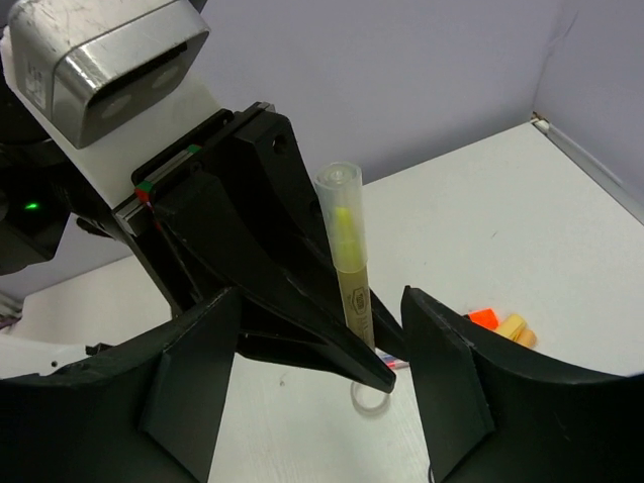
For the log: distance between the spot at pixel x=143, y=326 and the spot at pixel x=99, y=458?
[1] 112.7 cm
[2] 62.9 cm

2

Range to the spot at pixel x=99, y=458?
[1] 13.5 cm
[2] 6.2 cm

2

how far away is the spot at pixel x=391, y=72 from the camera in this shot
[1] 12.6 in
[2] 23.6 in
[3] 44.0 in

2

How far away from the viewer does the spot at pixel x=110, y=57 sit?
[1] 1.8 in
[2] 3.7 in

2

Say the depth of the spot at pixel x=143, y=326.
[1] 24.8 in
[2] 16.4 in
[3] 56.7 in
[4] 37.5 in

1

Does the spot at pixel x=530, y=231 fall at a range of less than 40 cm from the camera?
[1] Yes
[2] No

2

